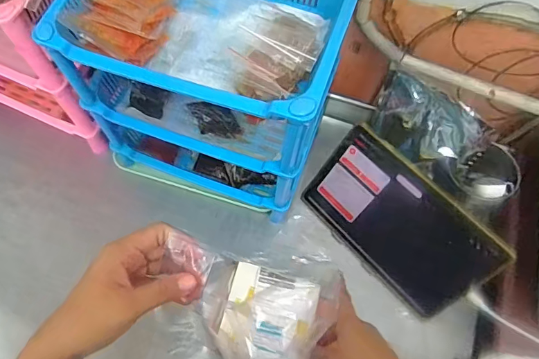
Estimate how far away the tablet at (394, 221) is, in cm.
60.9
